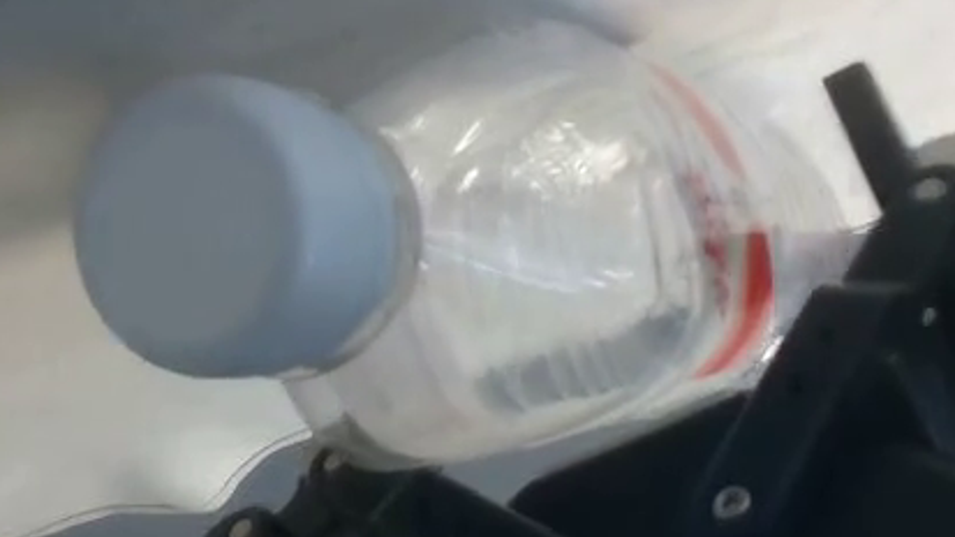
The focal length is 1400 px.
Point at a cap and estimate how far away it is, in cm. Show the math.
Position in the image: (239, 209)
Endpoints: (233, 375), (244, 79)
Span in the image = √((244 - 233)² + (375 - 79)²) = 296 px
Physical span ≈ 3.1 cm
Distance from the camera = focal length · physical span / span in the image = 1400 · 3.1 / 296 = 14.7 cm
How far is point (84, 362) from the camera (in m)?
0.345
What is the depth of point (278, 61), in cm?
19.4
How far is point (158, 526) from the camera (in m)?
1.410
